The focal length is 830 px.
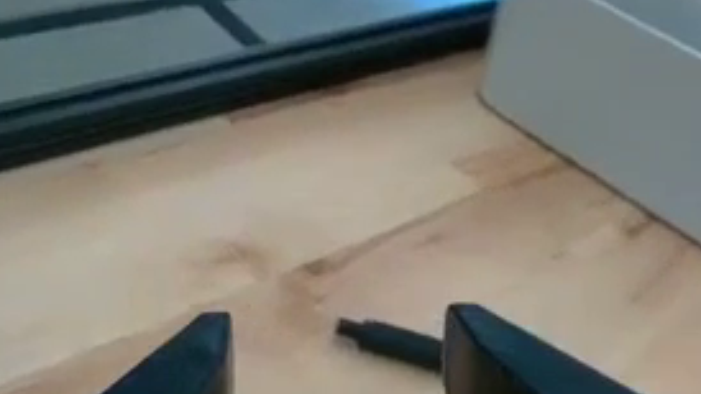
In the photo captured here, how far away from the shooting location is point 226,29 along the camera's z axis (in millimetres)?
2054

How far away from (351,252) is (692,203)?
0.165 meters

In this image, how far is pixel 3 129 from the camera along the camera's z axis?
1.024 feet

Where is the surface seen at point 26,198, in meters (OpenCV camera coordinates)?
(-0.125, 0.001, 0.308)

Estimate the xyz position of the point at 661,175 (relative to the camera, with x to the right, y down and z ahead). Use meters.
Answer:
(0.141, -0.010, 0.397)

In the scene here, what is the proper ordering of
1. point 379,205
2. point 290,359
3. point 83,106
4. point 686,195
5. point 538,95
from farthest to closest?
1. point 538,95
2. point 686,195
3. point 379,205
4. point 83,106
5. point 290,359

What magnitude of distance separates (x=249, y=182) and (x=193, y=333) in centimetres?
25.7

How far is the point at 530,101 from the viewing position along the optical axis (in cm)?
42.7

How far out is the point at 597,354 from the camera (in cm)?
32.8

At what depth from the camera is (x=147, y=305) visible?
285 millimetres

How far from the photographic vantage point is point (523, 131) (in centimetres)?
43.9

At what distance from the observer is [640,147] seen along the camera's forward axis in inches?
15.67

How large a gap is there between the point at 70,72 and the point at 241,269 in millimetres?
1573

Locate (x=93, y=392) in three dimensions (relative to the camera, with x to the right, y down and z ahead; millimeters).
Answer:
(-81, 61, 252)

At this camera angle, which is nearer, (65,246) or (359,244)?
(65,246)

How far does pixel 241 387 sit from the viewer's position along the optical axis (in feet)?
0.884

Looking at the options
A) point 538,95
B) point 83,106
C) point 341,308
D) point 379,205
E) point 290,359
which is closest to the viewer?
point 290,359

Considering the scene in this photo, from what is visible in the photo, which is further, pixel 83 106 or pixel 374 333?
pixel 83 106

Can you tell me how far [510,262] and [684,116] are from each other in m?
0.102

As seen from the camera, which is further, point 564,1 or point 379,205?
point 564,1

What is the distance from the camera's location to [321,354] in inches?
11.43

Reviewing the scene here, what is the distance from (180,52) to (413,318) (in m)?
1.701

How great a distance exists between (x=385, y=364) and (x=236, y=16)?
6.275ft
